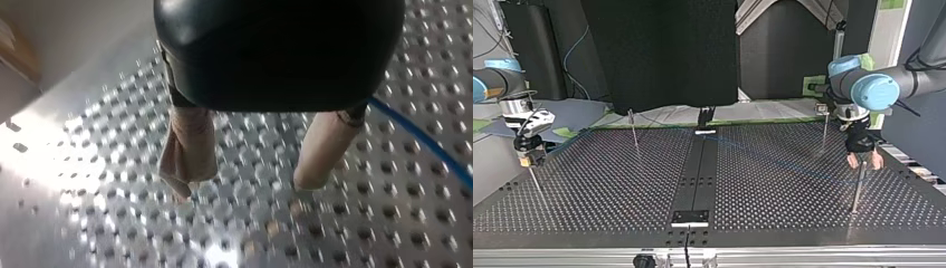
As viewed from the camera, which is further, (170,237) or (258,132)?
(258,132)

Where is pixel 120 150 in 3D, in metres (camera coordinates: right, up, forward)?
(-0.100, -0.005, 0.281)

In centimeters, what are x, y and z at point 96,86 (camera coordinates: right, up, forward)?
(-13.7, 5.5, 32.5)

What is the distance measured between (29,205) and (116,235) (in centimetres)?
9.2

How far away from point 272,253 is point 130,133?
0.511 feet

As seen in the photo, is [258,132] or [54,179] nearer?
[258,132]

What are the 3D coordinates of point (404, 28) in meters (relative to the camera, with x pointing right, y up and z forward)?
(0.125, 0.088, 0.260)

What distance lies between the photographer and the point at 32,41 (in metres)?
1.57

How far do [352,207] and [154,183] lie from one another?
142 mm

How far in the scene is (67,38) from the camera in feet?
4.98

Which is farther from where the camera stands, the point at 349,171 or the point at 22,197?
the point at 22,197

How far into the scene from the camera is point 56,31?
1564mm

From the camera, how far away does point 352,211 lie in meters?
0.21

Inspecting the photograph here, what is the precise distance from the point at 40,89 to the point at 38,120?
1248 mm

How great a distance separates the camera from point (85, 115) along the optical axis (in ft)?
1.02

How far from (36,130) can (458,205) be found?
0.34m

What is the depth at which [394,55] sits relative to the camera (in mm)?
251

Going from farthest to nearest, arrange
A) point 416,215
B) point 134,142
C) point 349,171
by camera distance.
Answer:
point 134,142 > point 349,171 > point 416,215

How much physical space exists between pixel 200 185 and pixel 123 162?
73mm

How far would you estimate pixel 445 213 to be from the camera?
0.633ft

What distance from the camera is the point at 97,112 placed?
1.012 ft

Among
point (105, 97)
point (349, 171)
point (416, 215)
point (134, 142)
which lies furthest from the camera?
point (105, 97)

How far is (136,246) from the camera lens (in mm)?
234
